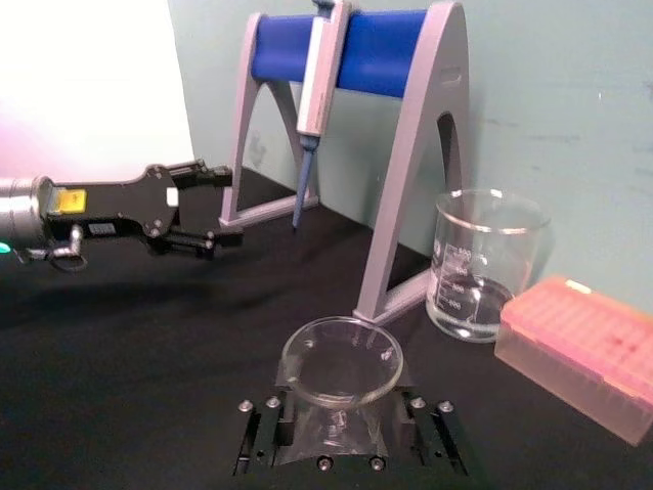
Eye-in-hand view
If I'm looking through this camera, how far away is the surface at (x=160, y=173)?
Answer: 35.1 cm.
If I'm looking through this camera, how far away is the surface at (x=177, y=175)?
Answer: 36.1 cm.
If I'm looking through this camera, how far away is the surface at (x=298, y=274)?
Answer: 46.7 cm.
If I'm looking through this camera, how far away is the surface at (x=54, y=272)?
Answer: 47.0 cm.
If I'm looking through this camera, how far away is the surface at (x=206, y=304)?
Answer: 41.5 cm.
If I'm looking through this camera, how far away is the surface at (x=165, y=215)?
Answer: 32.5 cm.
